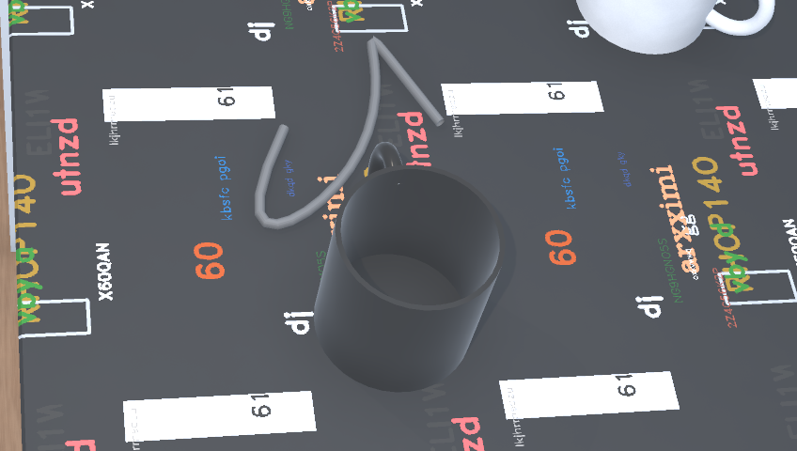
Can you measure the mug at (409, 260) to the spot at pixel (623, 41)? In cm, please. No need to be exact. Return JSON. -> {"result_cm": 23}
Where along the depth axis is the mug at (409, 260), counting from the camera? In cm, please. No need to be exact. Return JSON. -> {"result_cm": 100}
Report the depth value at the spot at pixel (79, 245). In cm, please. No need to be exact. Return JSON. -> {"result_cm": 98}
